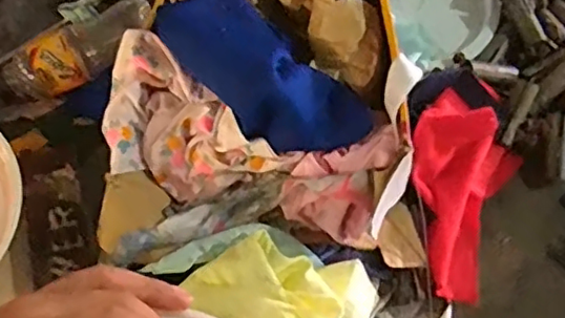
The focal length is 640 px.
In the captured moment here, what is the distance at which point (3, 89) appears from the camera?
0.610m

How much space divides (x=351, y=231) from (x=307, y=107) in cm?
12.0

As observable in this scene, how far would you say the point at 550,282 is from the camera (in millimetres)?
587

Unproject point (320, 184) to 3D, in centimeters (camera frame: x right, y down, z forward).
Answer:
(3.0, 2.0, 49.6)

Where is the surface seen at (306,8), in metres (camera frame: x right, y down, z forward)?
(0.020, -0.128, 0.543)

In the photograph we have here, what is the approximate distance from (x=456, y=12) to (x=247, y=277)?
38.5 cm

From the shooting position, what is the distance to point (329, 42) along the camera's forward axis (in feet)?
1.683

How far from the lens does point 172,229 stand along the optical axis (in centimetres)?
52.2

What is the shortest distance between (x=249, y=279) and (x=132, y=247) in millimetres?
100

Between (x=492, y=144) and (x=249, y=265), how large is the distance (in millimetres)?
269

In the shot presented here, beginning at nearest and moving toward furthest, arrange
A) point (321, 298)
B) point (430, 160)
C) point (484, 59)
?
point (321, 298) → point (430, 160) → point (484, 59)

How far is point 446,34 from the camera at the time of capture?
67.9cm

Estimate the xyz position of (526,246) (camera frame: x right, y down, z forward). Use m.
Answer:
(0.227, 0.081, 0.603)

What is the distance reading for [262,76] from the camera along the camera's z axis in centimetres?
48.8

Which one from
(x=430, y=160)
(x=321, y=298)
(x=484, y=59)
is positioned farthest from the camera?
(x=484, y=59)

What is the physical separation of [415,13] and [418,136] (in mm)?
166

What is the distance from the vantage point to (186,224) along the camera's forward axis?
1.725 ft

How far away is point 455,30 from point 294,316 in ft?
1.203

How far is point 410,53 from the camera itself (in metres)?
0.654

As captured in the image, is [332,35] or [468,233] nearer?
[332,35]

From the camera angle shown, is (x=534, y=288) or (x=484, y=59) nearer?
(x=534, y=288)

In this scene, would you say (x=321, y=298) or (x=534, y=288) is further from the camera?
(x=534, y=288)

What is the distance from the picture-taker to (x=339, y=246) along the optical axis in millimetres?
544
